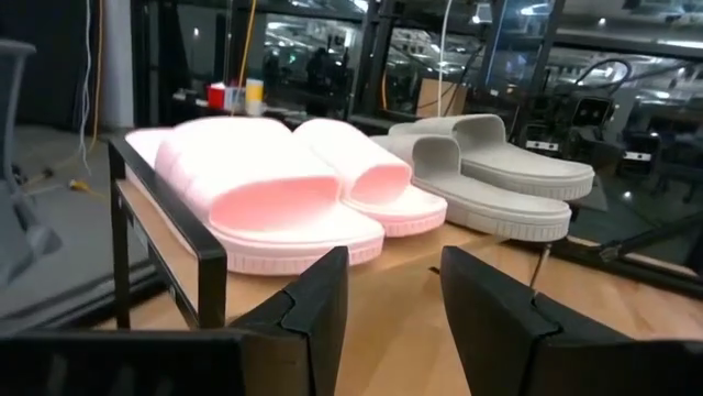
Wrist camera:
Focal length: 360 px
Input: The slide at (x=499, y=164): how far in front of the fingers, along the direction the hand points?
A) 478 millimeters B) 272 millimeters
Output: B
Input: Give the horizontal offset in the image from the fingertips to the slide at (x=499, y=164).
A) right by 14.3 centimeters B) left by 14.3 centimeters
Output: A
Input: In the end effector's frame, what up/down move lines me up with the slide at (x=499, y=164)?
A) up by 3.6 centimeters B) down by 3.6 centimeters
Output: B
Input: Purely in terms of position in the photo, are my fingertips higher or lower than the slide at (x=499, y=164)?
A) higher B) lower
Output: B
